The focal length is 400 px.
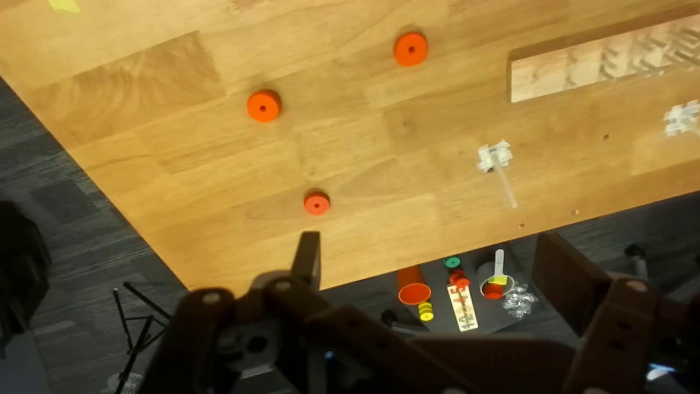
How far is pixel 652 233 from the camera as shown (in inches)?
66.37

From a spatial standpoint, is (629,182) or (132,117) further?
(629,182)

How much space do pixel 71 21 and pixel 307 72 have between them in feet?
0.814

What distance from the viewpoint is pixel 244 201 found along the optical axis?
22.65 inches

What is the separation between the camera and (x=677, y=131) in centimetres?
55.5

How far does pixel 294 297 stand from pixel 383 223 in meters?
0.514

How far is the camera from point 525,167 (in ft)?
1.881

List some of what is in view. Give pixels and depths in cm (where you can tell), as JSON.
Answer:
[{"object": "single peg", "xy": [505, 183]}, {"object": "orange discs", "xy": [317, 202], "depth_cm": 57.3}, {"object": "numbered board", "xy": [462, 312], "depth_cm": 116.0}, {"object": "wooden rack", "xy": [526, 87], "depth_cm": 48.8}, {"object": "orange cup", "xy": [414, 284], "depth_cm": 97.5}, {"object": "table", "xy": [192, 164], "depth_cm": 53.2}]

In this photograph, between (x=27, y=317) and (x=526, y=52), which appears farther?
(x=27, y=317)

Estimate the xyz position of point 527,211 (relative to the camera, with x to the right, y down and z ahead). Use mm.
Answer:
(272, 19, 623)

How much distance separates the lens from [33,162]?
4.294 feet

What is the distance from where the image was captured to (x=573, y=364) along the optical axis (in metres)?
0.076

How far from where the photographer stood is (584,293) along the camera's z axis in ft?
0.416

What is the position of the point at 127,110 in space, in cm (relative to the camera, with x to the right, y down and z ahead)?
(-26.9, -10.6, 48.1)

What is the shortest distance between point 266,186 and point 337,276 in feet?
0.701

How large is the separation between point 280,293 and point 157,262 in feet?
5.555

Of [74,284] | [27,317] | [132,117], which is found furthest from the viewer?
[74,284]

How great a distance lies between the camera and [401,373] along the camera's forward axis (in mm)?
74
